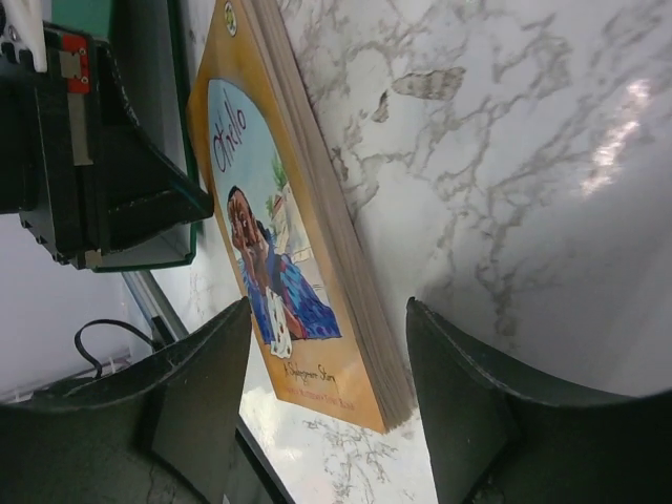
I want to know how far point 489,107 is from the camera. Use mm. Digits only. 111
Tell me how far into the scene point 382,412 sits, measured from the camera. Use mm. Digits only. 153
Quick check: how far is point 154,285 from point 238,426 (mm)? Digits only. 226
what is distance between point 634,366 and point 382,412
Use mm. Digits only. 84
which is deeper point 634,366 or point 154,285 point 154,285
Which sits closer to the camera, point 327,49 or point 238,426, in this frame? point 327,49
Need depth of point 261,229 from the camera. Use mm. Digits only. 214
